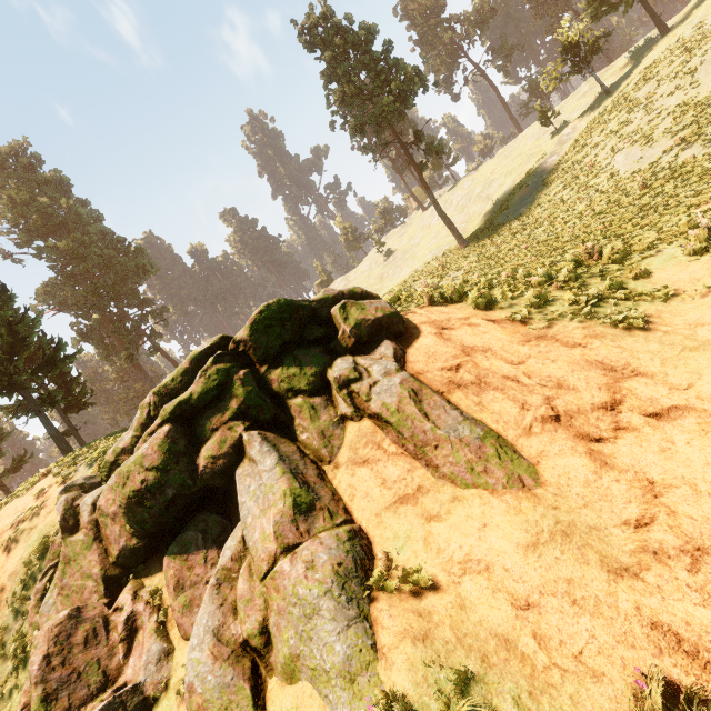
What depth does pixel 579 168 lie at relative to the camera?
82.3 feet

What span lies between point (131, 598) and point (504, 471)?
8.87 m

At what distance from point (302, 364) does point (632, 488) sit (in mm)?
6510

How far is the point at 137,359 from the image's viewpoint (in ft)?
128

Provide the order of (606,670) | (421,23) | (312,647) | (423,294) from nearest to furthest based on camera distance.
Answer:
(606,670), (312,647), (423,294), (421,23)

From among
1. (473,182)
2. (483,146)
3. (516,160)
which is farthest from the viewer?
(483,146)

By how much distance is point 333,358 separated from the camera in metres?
8.74

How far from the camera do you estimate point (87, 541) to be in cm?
933

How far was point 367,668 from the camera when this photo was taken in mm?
4152

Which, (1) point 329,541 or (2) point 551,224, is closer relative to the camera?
(1) point 329,541

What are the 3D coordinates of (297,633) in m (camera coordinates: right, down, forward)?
(-0.80, 3.81, 4.86)

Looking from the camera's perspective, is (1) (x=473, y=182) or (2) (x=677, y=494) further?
(1) (x=473, y=182)

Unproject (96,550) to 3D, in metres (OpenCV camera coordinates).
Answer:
(-6.69, 5.03, 9.16)

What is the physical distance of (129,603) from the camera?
26.8ft

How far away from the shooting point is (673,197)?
13.6 m

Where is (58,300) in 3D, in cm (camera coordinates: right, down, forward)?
(-3662, -678, 4381)

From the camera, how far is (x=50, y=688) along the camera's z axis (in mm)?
6898

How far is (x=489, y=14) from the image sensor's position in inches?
2237

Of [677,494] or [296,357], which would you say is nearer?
[677,494]

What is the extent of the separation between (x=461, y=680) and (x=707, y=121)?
80.9 ft

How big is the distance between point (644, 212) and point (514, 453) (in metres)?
13.6

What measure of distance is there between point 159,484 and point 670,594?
8.75 metres

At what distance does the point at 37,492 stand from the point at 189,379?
8.80 m
